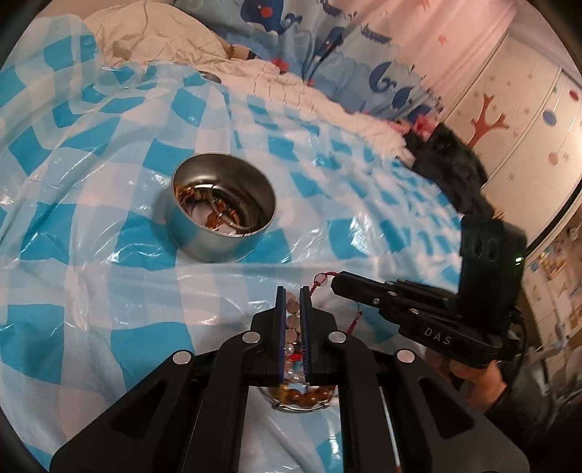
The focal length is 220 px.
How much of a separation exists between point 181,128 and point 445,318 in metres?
0.34

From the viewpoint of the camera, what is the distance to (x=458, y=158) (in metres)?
0.81

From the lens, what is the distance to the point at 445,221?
2.110 feet

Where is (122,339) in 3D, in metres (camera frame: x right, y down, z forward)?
(-0.103, 0.064, 0.101)

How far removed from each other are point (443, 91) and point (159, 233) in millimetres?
1790

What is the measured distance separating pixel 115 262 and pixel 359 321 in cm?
22.6

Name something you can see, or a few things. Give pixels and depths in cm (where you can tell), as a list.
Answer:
- round metal tin (221,213): 20.0 cm
- small metal lid (209,75)
- pale pink bead bracelet (293,322)
- blue-checked plastic sheet (90,255)

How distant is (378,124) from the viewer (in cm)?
95.9

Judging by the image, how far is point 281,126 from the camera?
0.46 meters

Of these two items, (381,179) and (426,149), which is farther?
(426,149)

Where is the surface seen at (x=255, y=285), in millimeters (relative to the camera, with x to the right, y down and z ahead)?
(-29, 41, 187)

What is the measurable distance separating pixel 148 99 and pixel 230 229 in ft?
0.79

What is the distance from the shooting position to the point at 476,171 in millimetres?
873

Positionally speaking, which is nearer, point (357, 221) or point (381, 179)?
point (357, 221)

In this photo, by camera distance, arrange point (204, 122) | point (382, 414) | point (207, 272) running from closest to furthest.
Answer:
point (382, 414) < point (207, 272) < point (204, 122)

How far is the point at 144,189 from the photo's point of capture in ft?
0.58

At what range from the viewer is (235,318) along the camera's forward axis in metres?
0.16

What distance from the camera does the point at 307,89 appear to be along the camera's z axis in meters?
0.84
